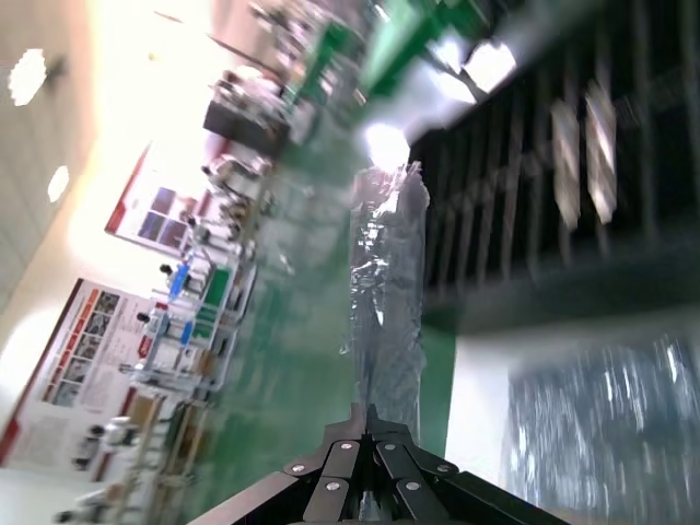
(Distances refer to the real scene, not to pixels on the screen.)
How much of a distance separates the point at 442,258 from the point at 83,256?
766.0 centimetres

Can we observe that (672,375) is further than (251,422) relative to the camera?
No

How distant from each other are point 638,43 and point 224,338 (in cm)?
653.8

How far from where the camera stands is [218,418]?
19.393ft

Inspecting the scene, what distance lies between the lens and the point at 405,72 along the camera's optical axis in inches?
71.44

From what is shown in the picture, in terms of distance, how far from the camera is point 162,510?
5.65m

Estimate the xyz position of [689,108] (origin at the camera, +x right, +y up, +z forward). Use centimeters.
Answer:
(29.5, 13.1, 36.6)

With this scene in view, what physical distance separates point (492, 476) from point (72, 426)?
749.5 cm

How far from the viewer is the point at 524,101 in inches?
21.20

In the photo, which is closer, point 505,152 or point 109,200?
point 505,152

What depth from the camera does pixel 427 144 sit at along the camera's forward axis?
0.72 meters

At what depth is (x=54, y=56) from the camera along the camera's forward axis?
5.19m

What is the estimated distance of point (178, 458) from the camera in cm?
573.5

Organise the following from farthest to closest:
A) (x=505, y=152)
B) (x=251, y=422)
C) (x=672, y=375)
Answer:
(x=251, y=422) > (x=505, y=152) > (x=672, y=375)

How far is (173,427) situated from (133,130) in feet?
16.80

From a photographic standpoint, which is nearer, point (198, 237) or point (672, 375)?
point (672, 375)

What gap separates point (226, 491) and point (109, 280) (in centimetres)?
419.8

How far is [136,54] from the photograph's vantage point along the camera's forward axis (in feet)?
24.01

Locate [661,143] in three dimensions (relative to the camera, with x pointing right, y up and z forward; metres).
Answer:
(0.277, 0.103, 0.374)

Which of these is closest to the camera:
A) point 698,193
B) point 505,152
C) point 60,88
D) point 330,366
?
point 698,193

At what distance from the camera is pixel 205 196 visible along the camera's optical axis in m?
7.82

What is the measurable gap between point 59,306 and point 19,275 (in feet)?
2.33

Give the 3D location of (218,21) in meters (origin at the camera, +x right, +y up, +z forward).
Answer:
(-2.105, 3.904, 6.944)
